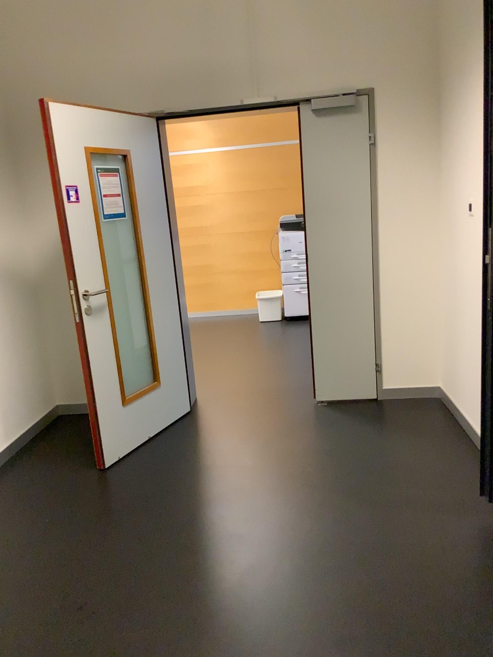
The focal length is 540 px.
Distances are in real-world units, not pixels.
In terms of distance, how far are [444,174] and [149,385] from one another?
2265 mm

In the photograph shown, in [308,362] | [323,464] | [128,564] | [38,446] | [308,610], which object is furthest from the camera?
[308,362]

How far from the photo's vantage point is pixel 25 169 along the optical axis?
3.60 m

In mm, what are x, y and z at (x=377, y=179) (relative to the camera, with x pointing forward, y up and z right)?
(3510, 915, 853)

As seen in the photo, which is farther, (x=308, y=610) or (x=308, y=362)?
(x=308, y=362)

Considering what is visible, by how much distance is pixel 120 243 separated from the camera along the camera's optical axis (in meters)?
3.25

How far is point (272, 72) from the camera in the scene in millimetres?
3416

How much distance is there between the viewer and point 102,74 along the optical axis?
3.52m

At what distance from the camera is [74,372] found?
4059 millimetres

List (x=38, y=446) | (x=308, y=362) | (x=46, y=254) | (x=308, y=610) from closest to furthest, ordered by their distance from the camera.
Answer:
(x=308, y=610) < (x=38, y=446) < (x=46, y=254) < (x=308, y=362)

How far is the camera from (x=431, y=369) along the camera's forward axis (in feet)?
12.2

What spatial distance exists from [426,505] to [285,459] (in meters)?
0.85

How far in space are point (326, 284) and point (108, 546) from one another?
84.1 inches

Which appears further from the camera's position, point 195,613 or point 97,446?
point 97,446

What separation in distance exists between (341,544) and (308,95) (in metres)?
2.61

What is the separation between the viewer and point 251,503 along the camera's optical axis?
260 cm

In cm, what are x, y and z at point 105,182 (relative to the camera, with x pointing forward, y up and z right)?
(308, 79, -79)

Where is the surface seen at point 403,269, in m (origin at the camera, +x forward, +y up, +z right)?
(3.62, 0.34, 1.05)

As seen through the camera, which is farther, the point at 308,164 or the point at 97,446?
the point at 308,164

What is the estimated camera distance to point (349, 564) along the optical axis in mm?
2082

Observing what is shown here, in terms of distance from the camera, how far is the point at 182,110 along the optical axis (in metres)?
3.51

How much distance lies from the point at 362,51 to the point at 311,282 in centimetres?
147

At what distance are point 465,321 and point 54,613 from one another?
255 cm
